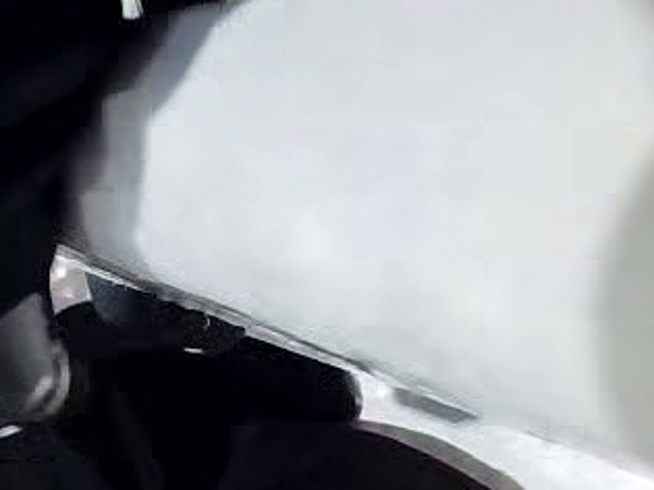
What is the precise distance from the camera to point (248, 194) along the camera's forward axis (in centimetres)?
6.1

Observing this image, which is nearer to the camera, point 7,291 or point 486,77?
point 486,77

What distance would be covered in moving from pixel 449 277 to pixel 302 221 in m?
0.014

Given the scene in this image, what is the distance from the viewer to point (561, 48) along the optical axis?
44mm

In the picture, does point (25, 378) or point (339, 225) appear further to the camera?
point (25, 378)

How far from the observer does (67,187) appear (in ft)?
0.236

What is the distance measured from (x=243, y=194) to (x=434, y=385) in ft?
0.082

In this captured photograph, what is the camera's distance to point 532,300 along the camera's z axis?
51 mm

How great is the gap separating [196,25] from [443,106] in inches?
1.04

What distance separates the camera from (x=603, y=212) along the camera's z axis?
0.048 m

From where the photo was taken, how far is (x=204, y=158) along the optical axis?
6.0cm

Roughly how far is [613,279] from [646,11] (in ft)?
0.058

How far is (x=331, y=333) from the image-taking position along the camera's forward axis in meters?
0.063

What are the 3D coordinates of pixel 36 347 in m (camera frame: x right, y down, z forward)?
(-0.039, 0.014, 0.079)

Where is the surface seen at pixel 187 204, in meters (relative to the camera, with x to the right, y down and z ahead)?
(-0.015, -0.004, 0.066)

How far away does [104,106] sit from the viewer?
6.4 cm

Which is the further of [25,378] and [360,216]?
[25,378]

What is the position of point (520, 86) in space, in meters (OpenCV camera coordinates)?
(0.013, -0.011, 0.046)

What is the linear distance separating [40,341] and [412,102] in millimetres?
59

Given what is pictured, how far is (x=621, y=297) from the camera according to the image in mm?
49
